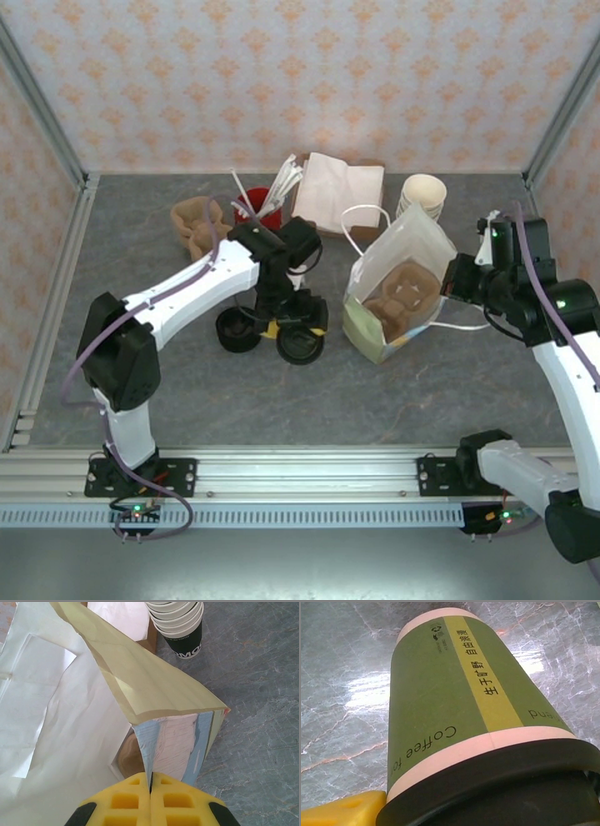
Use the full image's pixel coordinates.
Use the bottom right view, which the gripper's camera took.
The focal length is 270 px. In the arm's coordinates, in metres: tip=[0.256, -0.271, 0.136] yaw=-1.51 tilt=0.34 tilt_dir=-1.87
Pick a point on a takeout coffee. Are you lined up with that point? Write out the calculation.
Takeout coffee: at (459, 699)
Going straight down, the gripper lands at: (493, 803)
Gap right in the image ≈ -0.005 m
Gap up in the image ≈ 0.034 m
Image right, in the arm's axes = (cos(yaw), sin(yaw)) = (cos(-1.51), sin(-1.51)) = (0.061, -0.998)
Image up, in the arm's axes = (-sin(yaw), cos(yaw)) = (0.998, 0.061)
Move = gap right · image right + gap up · image up = -0.005 · (0.061, -0.998) + 0.034 · (0.998, 0.061) = (0.034, 0.007) m
Target = tip + move = (0.256, -0.271) + (0.034, 0.007) = (0.290, -0.264) m
Length of the move = √(0.034² + 0.007²) = 0.035 m
Lined up (within 0.02 m)? 0.035 ≥ 0.02, so no
